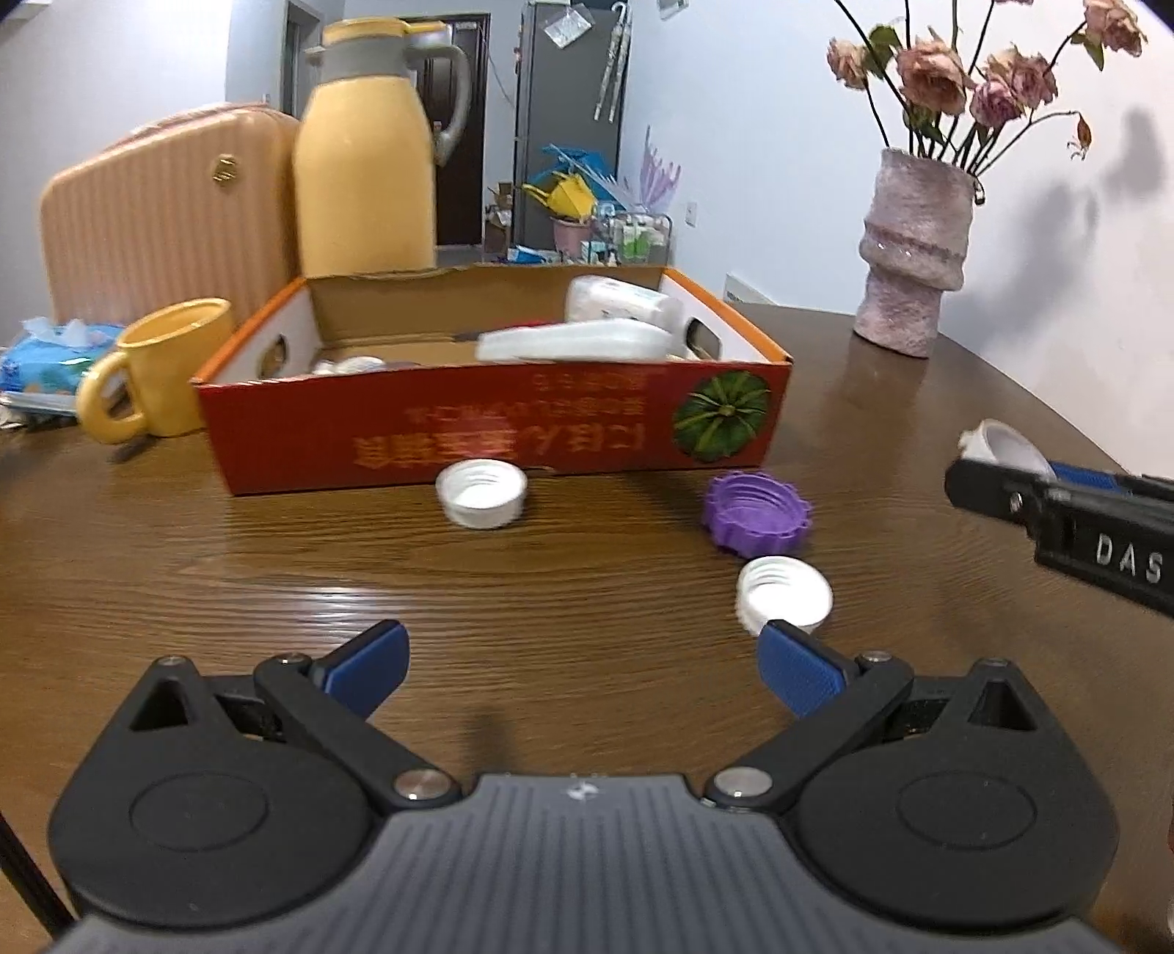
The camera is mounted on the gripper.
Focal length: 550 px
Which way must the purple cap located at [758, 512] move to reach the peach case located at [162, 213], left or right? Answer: left
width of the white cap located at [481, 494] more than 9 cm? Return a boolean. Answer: False
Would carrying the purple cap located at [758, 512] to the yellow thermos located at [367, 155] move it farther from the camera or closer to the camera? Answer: farther
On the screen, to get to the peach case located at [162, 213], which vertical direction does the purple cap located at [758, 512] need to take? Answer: up
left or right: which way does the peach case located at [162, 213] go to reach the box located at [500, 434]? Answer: right
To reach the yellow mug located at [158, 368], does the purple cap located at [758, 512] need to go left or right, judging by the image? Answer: left
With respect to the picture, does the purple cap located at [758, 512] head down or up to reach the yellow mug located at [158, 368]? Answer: up
